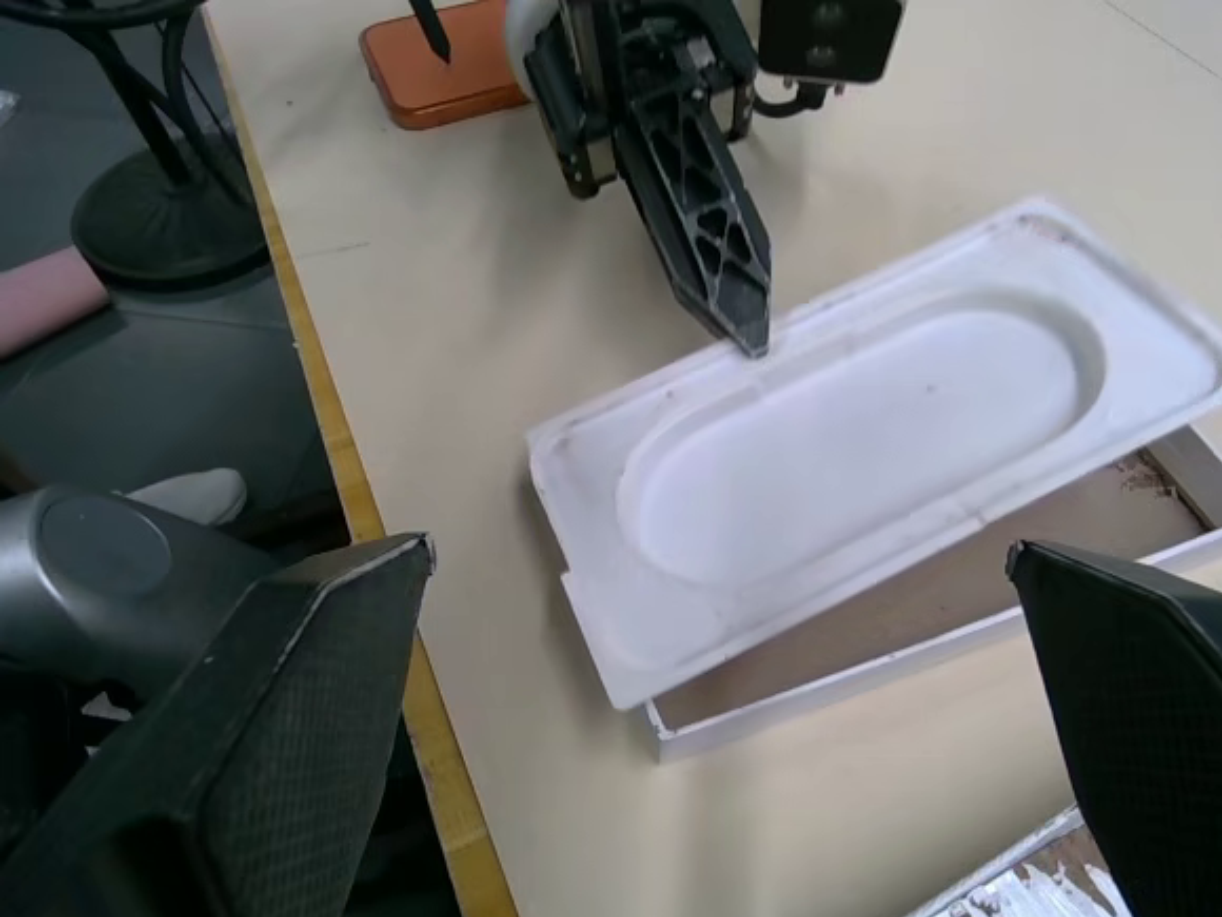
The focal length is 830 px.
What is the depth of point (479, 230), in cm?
32.5
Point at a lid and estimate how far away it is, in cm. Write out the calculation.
Pixel: (732, 494)
Edges: (562, 579), (1150, 284)
Size in pixels = √((1150 - 562)² + (579 - 284)²) = 658 px
Real size ≈ 18.5 cm
Distance from the camera = focal length × real size / size in pixels = 830 × 18.5 / 658 = 23.3 cm
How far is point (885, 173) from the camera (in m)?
0.322
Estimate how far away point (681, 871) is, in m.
0.193
